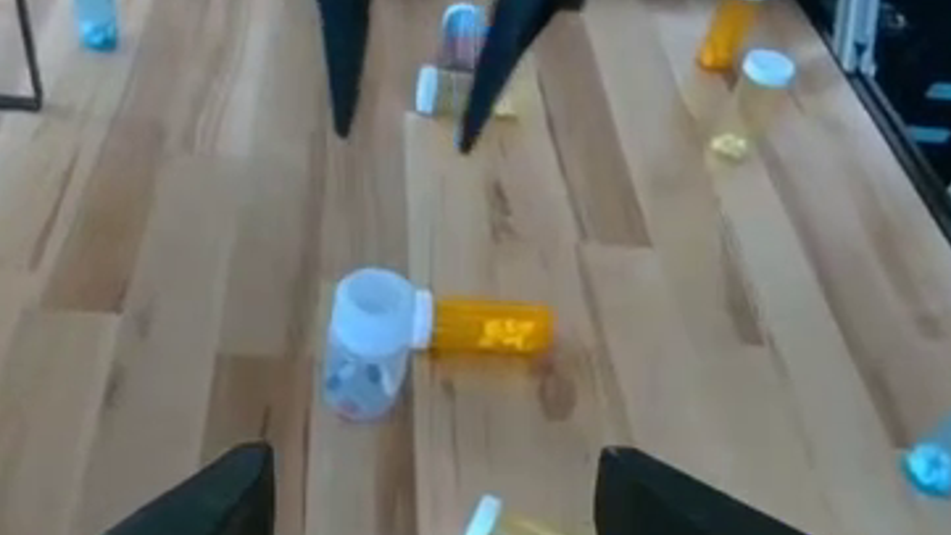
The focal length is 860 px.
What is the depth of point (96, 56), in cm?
51.1
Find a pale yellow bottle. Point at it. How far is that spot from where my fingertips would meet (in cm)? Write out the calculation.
Where the fingertips would meet: at (453, 488), depth: about 11.0 cm
Pale yellow bottle: at (733, 135), depth: about 52.3 cm
Forward = object depth - fingertip depth = 52.3 - 11.0 = 41.3 cm
Right of the fingertips: about 21.1 cm
Down from the fingertips: about -14.4 cm
Distance = sqrt(forward^2 + right^2 + down^2) = sqrt(41.3^2 + 21.1^2 + (-14.4)^2) = 48.6 cm
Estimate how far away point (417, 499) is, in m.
0.344
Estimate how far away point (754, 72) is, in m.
0.477
